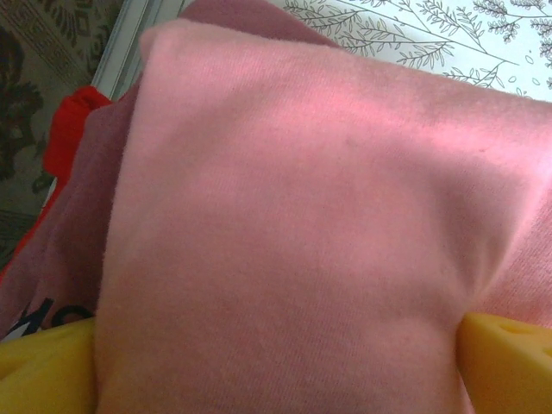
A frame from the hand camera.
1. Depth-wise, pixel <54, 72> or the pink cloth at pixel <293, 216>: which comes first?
pink cloth at pixel <293, 216>
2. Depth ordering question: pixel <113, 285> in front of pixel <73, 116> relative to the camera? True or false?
true
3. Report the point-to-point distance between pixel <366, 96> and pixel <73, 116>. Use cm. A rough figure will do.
10
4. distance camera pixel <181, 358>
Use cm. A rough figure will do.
7
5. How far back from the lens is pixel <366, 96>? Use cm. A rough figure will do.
9
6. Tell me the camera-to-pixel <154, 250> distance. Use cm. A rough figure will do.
8
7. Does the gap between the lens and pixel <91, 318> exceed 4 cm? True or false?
true
